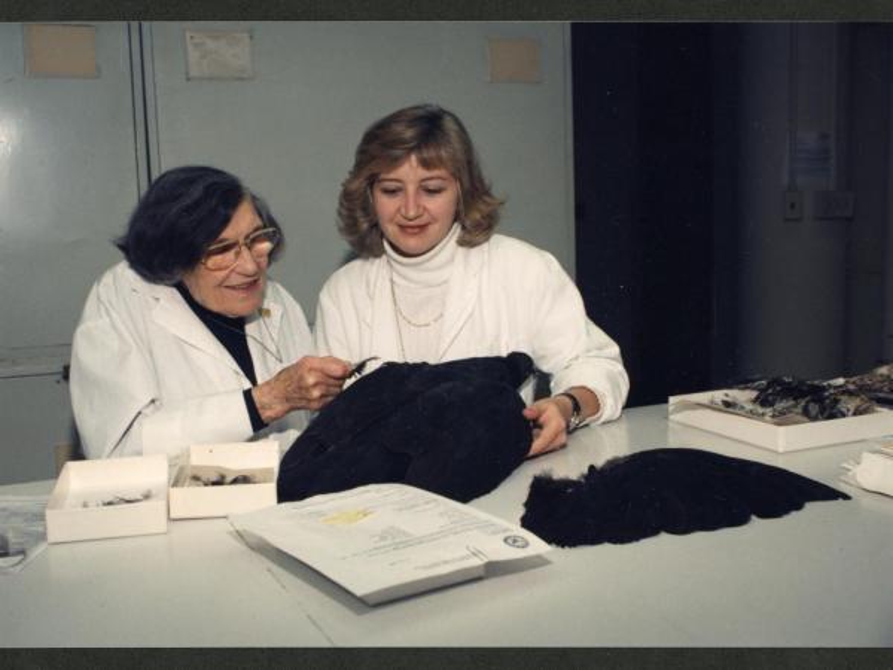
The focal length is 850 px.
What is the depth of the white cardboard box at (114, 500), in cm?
113.3
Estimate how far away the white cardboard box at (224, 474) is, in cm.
116.6
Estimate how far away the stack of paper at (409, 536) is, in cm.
92.3
